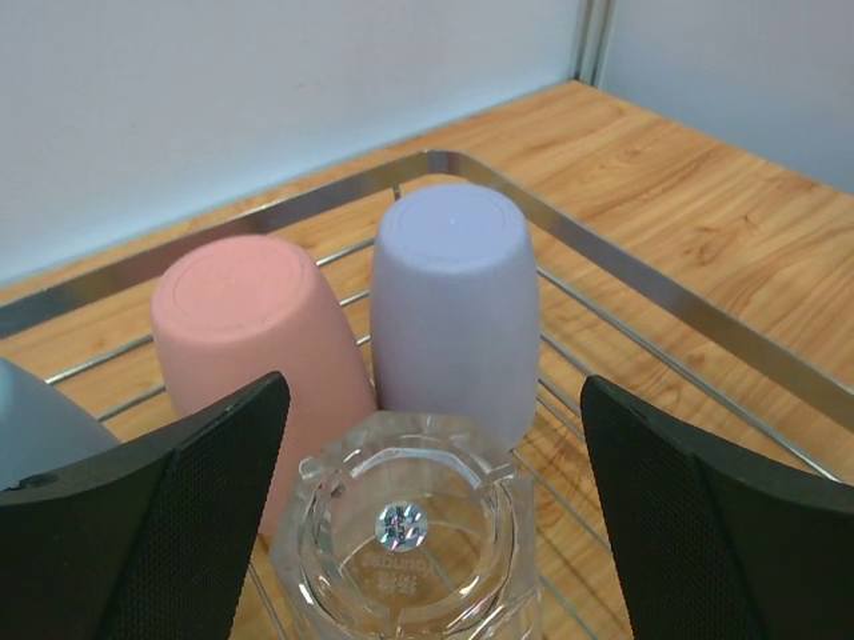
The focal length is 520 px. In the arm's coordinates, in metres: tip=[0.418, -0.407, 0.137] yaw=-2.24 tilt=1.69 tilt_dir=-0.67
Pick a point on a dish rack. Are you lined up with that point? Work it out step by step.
Dish rack: pixel (582, 600)
Spot straight below the gripper: (438, 566)
Offset right in the picture ≈ 0.061 m
Offset up in the picture ≈ -0.014 m
Picture right, in the arm's axes = (cos(yaw), sin(yaw)) = (cos(-2.24), sin(-2.24)) = (-0.620, -0.784)
Picture up, in the arm's axes = (-sin(yaw), cos(yaw)) = (0.784, -0.620)
Move = offset right · picture right + offset up · picture up = 0.061 · (-0.620, -0.784) + (-0.014) · (0.784, -0.620) = (-0.049, -0.039) m
Goal = tip + move = (0.418, -0.407) + (-0.049, -0.039) = (0.369, -0.446) m
Length of the move = √((-0.049)² + (-0.039)²) = 0.063 m
Lined up (within 0.02 m)? 0.063 ≥ 0.02, so no
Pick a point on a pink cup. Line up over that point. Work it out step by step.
Pink cup: pixel (244, 310)
Spot straight below the gripper: (438, 566)
Offset right in the picture ≈ -0.055 m
Offset up in the picture ≈ 0.019 m
Picture right, in the arm's axes = (cos(yaw), sin(yaw)) = (cos(-2.24), sin(-2.24)) = (-0.620, -0.784)
Picture up, in the arm's axes = (-sin(yaw), cos(yaw)) = (0.784, -0.620)
Move = offset right · picture right + offset up · picture up = -0.055 · (-0.620, -0.784) + 0.019 · (0.784, -0.620) = (0.049, 0.031) m
Goal = tip + move = (0.418, -0.407) + (0.049, 0.031) = (0.467, -0.376) m
Length of the move = √(0.049² + 0.031²) = 0.058 m
Already lined up (within 0.02 m)? 0.058 ≥ 0.02, so no
